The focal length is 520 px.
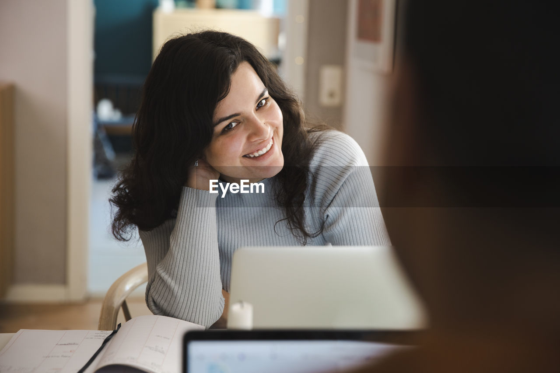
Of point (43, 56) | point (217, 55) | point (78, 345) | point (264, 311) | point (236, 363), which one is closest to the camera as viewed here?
point (236, 363)

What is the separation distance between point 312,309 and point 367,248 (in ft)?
0.28

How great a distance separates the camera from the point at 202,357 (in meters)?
0.30

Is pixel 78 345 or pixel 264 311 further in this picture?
pixel 78 345

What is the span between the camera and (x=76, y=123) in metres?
1.98

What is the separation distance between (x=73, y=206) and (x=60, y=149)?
0.75 feet

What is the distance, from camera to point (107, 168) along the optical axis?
404 cm

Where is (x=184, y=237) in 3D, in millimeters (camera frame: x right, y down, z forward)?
(-163, 88, 883)

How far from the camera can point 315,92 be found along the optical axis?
6.90ft

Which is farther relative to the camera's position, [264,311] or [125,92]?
[125,92]

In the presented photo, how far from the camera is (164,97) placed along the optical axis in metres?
0.82

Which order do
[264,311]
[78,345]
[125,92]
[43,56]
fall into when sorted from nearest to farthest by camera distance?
[264,311] → [78,345] → [43,56] → [125,92]

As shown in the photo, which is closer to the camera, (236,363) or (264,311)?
(236,363)

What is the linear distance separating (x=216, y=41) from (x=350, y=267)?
51 centimetres

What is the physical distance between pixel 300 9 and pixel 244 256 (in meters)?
1.71

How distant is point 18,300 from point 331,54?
1.60 meters

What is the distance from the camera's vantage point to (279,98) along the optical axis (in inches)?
38.2

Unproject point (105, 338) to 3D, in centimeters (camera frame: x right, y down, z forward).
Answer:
(-22, 19, 64)

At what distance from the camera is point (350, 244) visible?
2.72ft

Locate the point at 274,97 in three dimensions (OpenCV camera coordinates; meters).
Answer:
(-0.01, -0.17, 0.96)

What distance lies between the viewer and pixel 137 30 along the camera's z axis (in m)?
4.74

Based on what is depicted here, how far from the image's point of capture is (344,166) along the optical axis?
935 millimetres

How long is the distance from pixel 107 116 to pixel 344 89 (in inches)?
119
